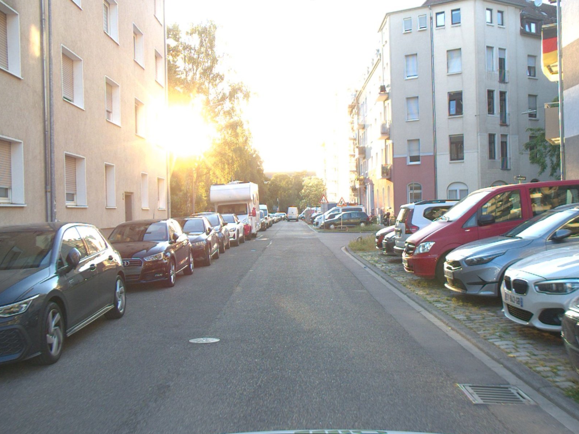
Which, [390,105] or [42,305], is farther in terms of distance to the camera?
[390,105]

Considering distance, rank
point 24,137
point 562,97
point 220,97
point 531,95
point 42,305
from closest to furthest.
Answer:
point 42,305
point 24,137
point 562,97
point 220,97
point 531,95

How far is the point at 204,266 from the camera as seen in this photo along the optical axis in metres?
16.3

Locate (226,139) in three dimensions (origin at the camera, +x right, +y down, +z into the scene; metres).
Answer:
(-4.88, -5.80, 45.76)

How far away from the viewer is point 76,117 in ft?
61.1

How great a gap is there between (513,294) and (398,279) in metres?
5.60

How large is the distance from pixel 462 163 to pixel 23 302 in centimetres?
4518

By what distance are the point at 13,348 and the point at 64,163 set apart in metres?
13.1

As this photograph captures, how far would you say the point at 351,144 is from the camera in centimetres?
7572

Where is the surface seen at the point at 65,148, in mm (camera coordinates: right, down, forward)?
(-6678, -1960, 17665)

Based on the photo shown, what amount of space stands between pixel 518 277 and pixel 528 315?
1.46 feet

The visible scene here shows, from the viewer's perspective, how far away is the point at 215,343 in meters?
6.75

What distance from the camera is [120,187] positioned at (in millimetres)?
23093

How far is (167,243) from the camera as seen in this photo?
491 inches

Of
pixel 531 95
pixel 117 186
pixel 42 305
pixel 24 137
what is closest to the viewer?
pixel 42 305

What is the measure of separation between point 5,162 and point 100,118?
666 cm

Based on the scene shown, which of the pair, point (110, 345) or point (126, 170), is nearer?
point (110, 345)

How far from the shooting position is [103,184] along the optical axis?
21.1m

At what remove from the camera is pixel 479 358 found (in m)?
6.11

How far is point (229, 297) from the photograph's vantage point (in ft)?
33.5

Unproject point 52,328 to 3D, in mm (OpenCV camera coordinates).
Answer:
(-2477, 1117, 6215)

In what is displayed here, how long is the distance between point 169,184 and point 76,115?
44.0 feet

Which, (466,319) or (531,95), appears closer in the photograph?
(466,319)
